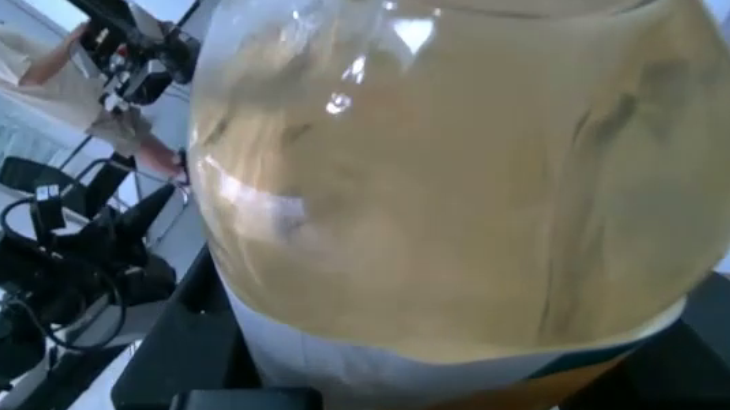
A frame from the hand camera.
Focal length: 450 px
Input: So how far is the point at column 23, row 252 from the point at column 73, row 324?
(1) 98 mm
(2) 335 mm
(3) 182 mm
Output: (1) 98 mm
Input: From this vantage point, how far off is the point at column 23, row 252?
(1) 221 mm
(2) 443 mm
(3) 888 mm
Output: (2) 443 mm
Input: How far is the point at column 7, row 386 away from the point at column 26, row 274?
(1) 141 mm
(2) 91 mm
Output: (1) 141 mm
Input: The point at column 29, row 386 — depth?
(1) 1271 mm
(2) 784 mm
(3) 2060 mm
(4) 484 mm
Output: (4) 484 mm
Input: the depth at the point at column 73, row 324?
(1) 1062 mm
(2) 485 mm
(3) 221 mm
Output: (2) 485 mm
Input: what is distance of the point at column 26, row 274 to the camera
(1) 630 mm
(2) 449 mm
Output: (2) 449 mm
